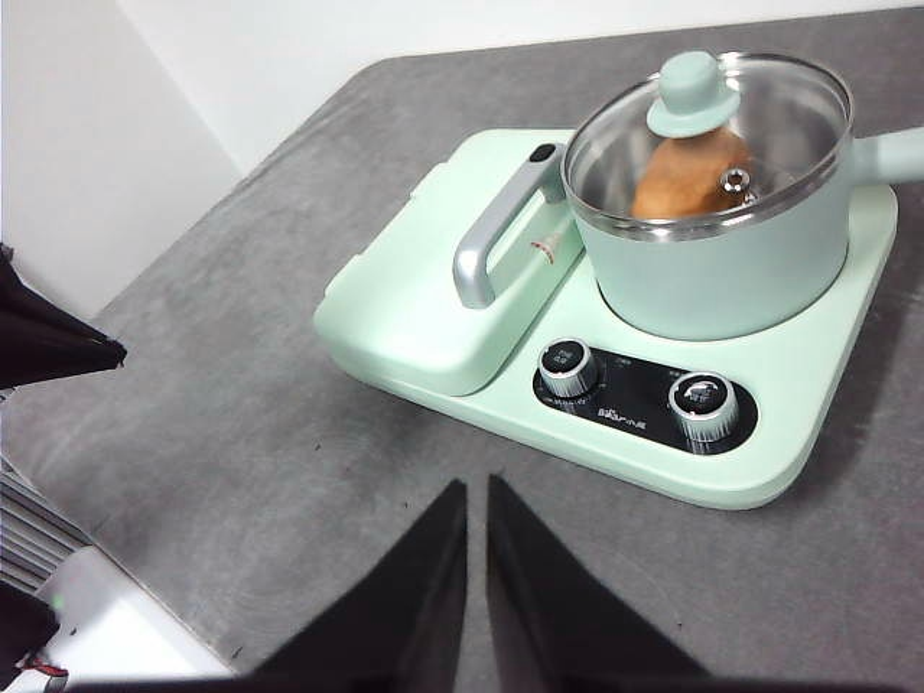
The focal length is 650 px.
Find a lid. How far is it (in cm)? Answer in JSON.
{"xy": [784, 104], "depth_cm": 36.5}
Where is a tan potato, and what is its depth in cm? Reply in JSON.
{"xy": [679, 186], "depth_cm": 36.2}
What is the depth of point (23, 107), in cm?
125.4
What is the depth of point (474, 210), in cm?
51.0
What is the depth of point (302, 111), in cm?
130.0
